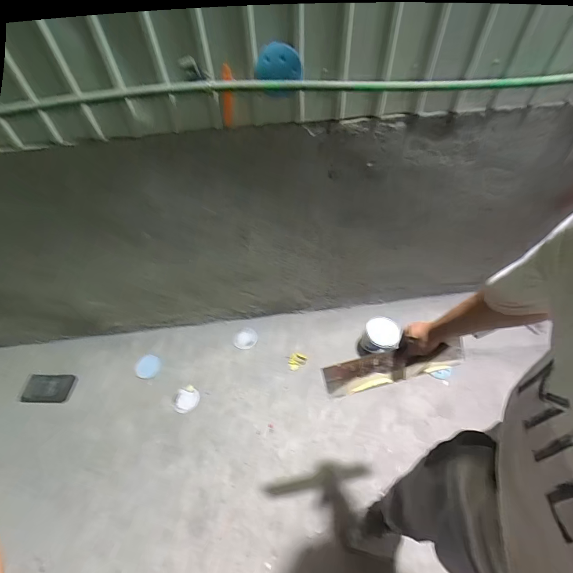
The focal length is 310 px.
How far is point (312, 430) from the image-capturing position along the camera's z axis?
1298 mm

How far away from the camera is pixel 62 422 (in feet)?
4.471

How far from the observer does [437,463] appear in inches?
20.97

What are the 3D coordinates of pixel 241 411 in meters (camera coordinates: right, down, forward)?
(-0.193, 0.539, 1.354)

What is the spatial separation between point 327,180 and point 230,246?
17.26 inches

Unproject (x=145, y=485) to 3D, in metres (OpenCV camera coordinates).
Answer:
(-0.535, 0.755, 1.188)

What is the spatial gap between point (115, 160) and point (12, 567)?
1.400 m

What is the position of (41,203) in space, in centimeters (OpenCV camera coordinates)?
(-75.6, -25.7, 96.6)

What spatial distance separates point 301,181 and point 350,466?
1.082 metres

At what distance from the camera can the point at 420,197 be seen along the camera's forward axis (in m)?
1.181

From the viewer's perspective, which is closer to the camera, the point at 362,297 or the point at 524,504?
the point at 524,504

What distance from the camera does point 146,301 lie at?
1.422 meters

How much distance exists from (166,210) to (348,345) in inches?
40.65

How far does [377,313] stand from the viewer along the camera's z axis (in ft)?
5.551

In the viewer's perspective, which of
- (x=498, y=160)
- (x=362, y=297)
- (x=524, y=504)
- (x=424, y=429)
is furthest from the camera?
(x=362, y=297)

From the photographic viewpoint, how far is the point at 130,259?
120.5 cm

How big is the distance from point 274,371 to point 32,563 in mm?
1066

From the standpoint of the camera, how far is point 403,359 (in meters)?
0.719

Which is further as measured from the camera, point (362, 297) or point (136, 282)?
point (362, 297)

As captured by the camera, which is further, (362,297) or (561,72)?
(362,297)

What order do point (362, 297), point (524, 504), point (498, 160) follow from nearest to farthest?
point (524, 504)
point (498, 160)
point (362, 297)

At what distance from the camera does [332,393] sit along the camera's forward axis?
0.747m

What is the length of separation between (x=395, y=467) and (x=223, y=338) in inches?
36.29
